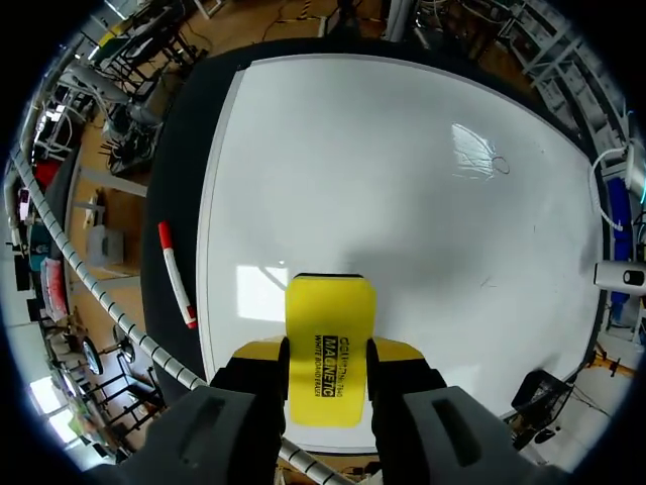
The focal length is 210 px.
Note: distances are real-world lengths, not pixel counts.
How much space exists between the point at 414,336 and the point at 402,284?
6.3 cm

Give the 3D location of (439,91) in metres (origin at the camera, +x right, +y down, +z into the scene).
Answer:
(0.156, -0.219, 0.208)

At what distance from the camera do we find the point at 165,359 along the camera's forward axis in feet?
0.74

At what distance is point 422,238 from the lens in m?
0.21

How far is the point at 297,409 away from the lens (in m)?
0.10

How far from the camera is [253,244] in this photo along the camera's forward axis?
217mm

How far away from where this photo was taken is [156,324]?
23.0cm

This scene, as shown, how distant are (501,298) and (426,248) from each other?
0.14 m

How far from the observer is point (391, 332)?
20.7 cm

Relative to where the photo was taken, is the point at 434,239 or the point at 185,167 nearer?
the point at 434,239

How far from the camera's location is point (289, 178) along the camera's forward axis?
0.22m

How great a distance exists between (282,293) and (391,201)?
148 mm

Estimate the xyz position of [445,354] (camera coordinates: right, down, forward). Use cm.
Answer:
(14.0, 12.7, 20.3)

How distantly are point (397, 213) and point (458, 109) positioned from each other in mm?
190

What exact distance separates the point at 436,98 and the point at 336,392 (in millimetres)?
335

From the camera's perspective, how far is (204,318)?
0.22 m

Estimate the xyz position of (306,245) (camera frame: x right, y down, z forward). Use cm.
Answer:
(-2.2, -0.2, 21.4)

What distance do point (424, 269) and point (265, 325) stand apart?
7.10 inches

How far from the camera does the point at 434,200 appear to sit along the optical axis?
20.8 centimetres

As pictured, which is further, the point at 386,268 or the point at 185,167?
the point at 185,167
